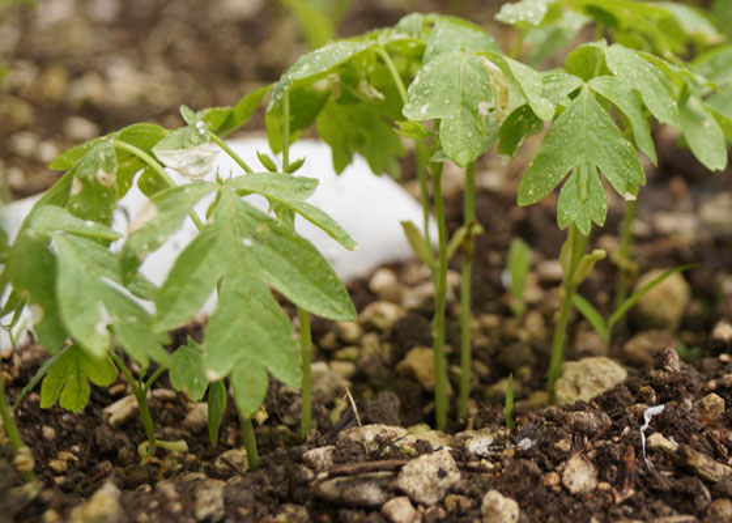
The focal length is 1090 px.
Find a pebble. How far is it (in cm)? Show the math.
Pixel: (357, 489)
Opposite edges: (315, 492), (390, 487)
Size in the image = √((390 − 315)² + (492 − 487)²) = 75 px
Physical size ≈ 1.7 cm
Depth = focal length × physical size ÷ size in the image = 1090 × 1.7 ÷ 75 = 24.7 cm
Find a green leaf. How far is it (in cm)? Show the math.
Pixel: (582, 154)
Opposite edges: (557, 216), (607, 114)
Size in the image = √((607 − 557)² + (216 − 114)²) = 114 px
Physical size ≈ 2.7 cm
Depth = focal length × physical size ÷ size in the image = 1090 × 2.7 ÷ 114 = 25.8 cm
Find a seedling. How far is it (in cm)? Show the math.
Pixel: (516, 275)
Opposite edges: (515, 315), (519, 238)
Size in the image = √((519 − 515)² + (315 − 238)²) = 77 px
Physical size ≈ 2.6 cm
Depth = focal length × physical size ÷ size in the image = 1090 × 2.6 ÷ 77 = 36.8 cm
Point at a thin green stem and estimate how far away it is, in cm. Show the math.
Pixel: (441, 309)
Opposite edges: (438, 165), (441, 429)
Size in the image = √((441 − 438)² + (429 − 165)²) = 264 px
Physical size ≈ 7.5 cm
Depth = focal length × physical size ÷ size in the image = 1090 × 7.5 ÷ 264 = 31.0 cm
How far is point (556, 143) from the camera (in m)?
0.26
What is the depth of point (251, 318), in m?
0.24
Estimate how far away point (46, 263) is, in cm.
23.8
